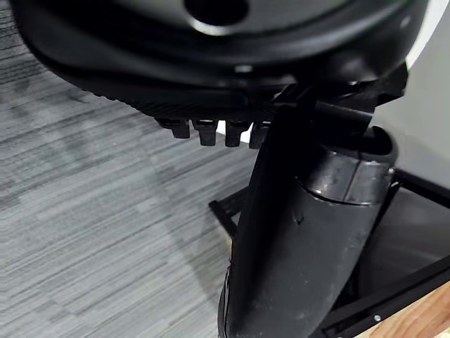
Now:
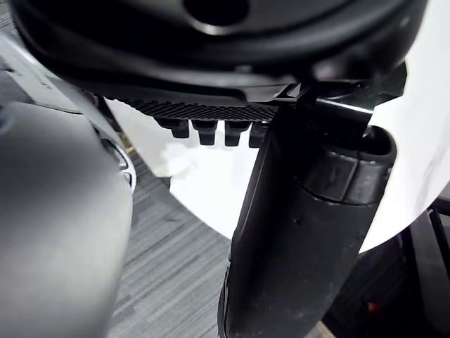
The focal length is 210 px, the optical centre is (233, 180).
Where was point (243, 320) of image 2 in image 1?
on the gripper
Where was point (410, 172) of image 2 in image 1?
hidden
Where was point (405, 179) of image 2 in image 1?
hidden
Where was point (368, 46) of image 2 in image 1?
on the gripper
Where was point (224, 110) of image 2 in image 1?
on the gripper
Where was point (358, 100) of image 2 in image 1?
on the gripper
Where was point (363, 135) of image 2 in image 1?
on the gripper
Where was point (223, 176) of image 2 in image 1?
out of view
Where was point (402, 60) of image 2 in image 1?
on the gripper
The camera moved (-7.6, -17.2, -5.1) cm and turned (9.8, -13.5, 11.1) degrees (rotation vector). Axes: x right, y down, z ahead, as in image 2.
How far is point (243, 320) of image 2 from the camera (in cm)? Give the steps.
Same point in image 1: it moves with the camera, so can't triangulate
Depth ≈ 6.3 cm
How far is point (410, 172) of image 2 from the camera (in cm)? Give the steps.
Same point in image 1: hidden, so can't triangulate
Depth ≈ 36.8 cm
